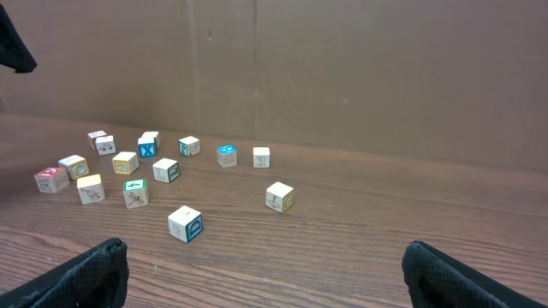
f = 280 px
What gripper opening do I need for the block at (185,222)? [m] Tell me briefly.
Just about 0.045 m.

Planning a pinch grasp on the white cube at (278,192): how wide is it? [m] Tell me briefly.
0.039 m, roughly.

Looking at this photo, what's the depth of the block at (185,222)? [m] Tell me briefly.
0.341 m.

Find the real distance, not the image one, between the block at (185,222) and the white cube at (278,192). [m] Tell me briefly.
Approximately 0.136 m.

